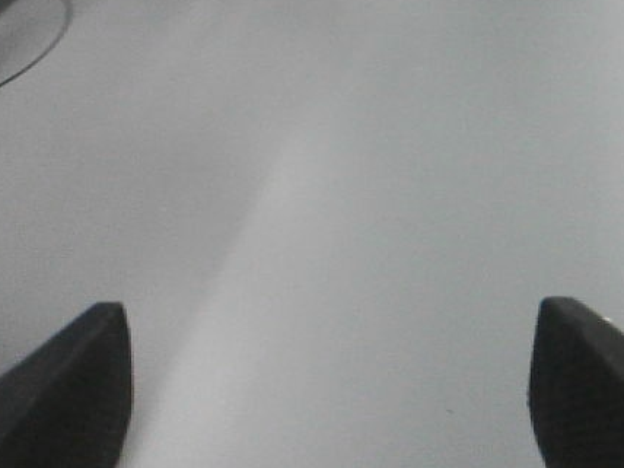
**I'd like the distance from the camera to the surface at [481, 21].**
about 2.02m

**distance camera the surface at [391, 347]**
about 1.31m

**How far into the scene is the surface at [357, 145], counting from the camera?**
about 1.69m

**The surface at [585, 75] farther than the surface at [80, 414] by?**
about 1.71m

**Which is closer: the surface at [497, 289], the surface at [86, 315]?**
the surface at [86, 315]

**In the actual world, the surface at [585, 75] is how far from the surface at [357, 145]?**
about 0.64m

